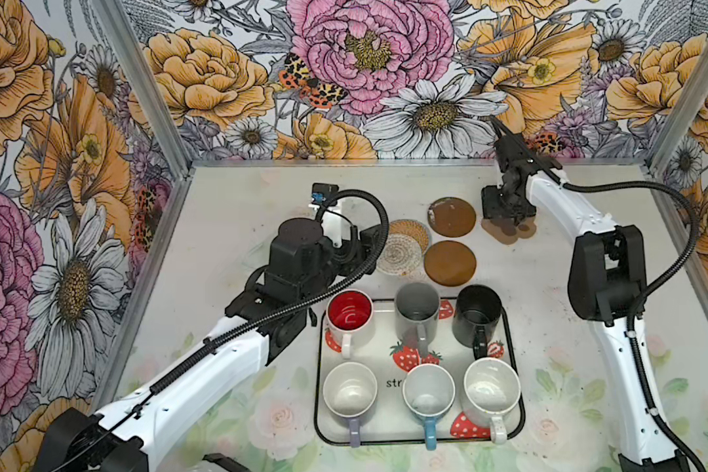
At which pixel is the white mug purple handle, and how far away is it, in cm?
(350, 389), 86.6 cm
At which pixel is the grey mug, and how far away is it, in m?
(416, 305), 0.862 m
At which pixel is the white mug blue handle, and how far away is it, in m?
(429, 392), 0.861 m
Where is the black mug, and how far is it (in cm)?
(477, 313), 94.8 cm
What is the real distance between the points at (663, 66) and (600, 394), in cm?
70.6
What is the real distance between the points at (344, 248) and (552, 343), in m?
0.469
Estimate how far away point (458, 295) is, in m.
0.890
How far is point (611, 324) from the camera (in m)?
0.691
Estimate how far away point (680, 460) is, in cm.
66.8
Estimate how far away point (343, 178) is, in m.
1.226
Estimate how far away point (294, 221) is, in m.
0.646
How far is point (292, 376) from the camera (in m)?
0.895
